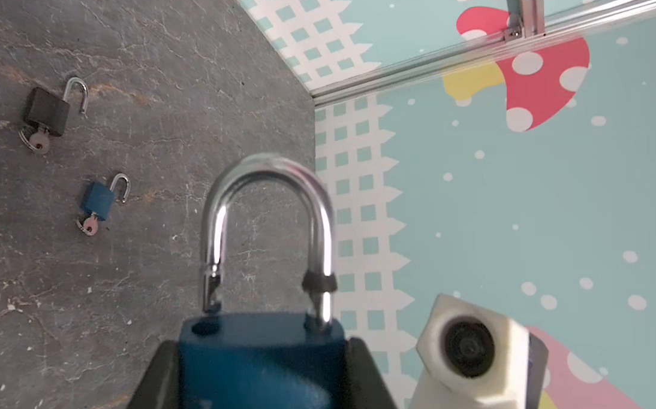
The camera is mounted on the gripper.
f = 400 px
* **depth reading for the black padlock at pixel [44, 112]:** 282 millimeters
* **sensor-to-surface at [586, 144] distance:** 715 millimeters
* **depth at the small blue padlock at pixel [98, 199]:** 328 millimeters
* **depth order the surface at [515, 338] vs the surface at [207, 338] - farther:** The surface at [515, 338]
* **sensor-to-surface at [17, 8] distance:** 274 millimeters
* **est. distance the surface at [515, 338] to the black padlock at pixel [44, 112]:** 334 millimeters
* **measured distance the small blue padlock at pixel [98, 199] to the surface at [291, 124]:** 472 millimeters
* **the surface at [291, 124] or the surface at [318, 269] nearer camera:** The surface at [318, 269]
